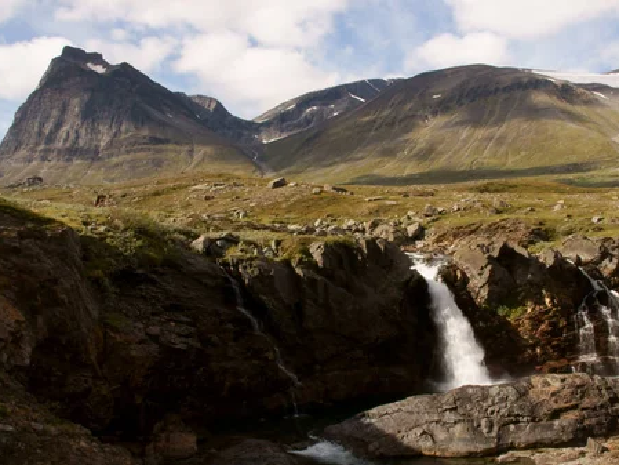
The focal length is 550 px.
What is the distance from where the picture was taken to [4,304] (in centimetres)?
1930

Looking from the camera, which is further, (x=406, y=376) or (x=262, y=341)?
(x=406, y=376)

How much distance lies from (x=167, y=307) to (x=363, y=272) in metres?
13.7

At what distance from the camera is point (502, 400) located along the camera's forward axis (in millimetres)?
25913

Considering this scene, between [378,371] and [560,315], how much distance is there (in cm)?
1398

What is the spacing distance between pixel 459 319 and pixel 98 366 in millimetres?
24187

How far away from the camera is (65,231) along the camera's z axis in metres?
23.9

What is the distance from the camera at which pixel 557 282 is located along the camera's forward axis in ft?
128

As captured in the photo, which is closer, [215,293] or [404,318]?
[215,293]

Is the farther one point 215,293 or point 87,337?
point 215,293

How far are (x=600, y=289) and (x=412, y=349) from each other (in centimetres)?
1547

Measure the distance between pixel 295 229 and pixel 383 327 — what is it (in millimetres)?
20173

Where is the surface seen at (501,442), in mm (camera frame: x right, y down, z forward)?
(8713, 9526, 24398)

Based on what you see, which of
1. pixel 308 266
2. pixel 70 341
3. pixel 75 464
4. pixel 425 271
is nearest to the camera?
pixel 75 464

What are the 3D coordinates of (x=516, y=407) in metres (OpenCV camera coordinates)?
(9.87, 8.35, 25.57)

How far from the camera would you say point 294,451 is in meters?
24.9

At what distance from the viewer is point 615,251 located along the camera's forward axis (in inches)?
1733

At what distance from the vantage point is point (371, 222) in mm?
62785

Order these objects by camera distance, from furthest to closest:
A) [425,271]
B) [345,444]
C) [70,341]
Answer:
[425,271]
[345,444]
[70,341]

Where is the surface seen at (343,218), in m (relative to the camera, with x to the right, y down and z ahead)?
(4.76, -1.87, 74.60)

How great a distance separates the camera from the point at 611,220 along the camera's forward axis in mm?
58287

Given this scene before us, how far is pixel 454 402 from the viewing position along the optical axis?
26309 millimetres

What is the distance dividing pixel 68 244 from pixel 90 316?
3230mm
